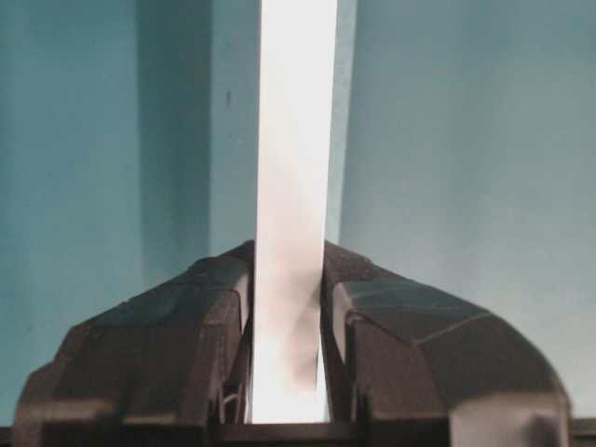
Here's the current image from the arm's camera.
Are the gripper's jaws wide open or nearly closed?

Nearly closed

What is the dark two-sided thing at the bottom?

It is the gripper, with its two dark fingers.

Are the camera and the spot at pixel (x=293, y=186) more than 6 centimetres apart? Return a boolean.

true

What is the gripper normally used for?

It is used for grasping and holding objects.

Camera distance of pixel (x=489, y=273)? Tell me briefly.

Roughly 28.5 centimetres from the viewpoint.

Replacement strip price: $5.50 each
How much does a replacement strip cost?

A replacement strip costs $5.50.

